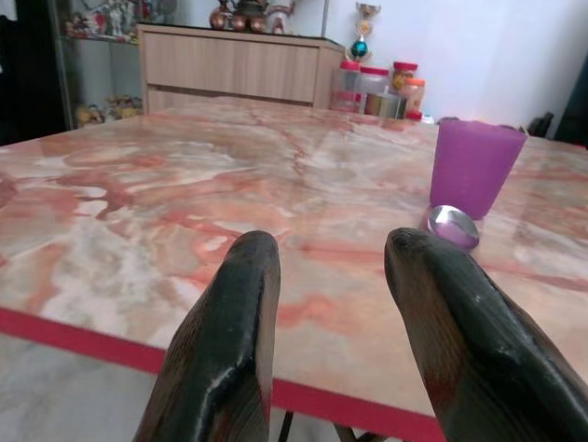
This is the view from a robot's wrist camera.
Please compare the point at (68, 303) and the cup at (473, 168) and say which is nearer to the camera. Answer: the point at (68, 303)
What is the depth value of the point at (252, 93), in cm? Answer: It's about 107 cm away.
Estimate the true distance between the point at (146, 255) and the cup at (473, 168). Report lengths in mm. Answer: Approximately 259 mm.
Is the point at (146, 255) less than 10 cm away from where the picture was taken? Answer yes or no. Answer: no
